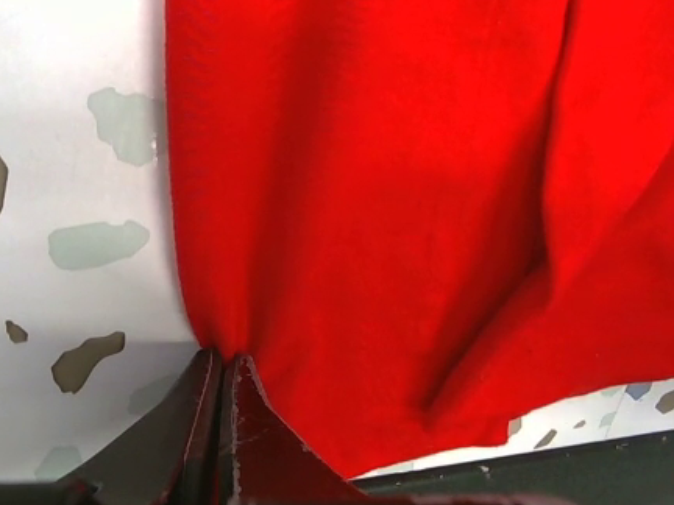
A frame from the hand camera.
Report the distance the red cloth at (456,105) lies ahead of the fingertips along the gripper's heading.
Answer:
4.2 cm
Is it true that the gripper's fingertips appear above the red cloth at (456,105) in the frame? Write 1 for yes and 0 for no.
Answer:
0
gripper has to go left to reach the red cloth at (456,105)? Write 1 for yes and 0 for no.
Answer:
0
